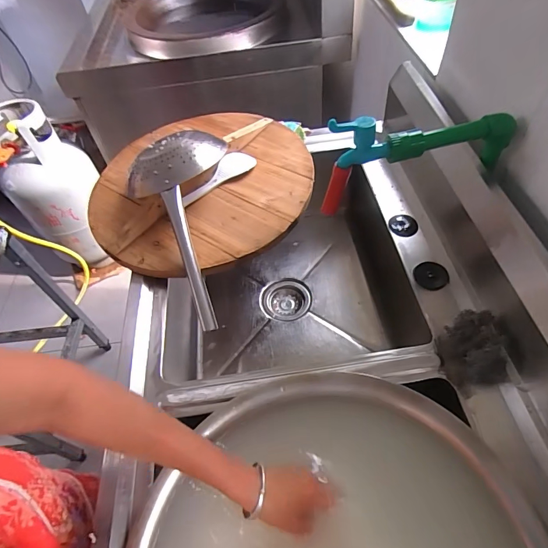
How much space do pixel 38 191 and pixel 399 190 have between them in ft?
3.842

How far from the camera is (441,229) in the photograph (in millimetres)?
682

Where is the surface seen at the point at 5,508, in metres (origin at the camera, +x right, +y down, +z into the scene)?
(-0.307, 0.268, 0.442)

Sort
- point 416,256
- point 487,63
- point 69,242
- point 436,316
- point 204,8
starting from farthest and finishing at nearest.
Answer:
point 204,8 > point 69,242 > point 487,63 > point 416,256 > point 436,316

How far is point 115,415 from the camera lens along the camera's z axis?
1.207 ft

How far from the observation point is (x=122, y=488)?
456 mm

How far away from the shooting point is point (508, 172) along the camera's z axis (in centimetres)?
55.8

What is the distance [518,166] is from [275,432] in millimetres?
517

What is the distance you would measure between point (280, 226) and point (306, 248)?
29.5 cm

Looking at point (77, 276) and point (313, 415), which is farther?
point (77, 276)

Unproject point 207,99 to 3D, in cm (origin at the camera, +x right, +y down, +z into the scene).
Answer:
(-23.0, -61.0, 132.2)

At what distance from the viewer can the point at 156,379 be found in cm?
54.3

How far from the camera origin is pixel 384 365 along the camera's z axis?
1.745ft

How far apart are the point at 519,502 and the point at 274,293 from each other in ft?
1.868

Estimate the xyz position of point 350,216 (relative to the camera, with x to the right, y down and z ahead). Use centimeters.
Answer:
(20.4, -15.3, 99.0)

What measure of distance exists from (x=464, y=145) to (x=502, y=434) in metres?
0.419

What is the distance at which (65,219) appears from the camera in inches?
52.92

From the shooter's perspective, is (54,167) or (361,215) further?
(54,167)

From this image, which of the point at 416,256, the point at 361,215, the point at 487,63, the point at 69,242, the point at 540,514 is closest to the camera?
the point at 540,514

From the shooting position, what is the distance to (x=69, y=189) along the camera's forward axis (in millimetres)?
1280

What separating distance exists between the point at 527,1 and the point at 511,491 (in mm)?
785

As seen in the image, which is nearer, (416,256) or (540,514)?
(540,514)

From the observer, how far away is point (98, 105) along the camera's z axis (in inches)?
47.70
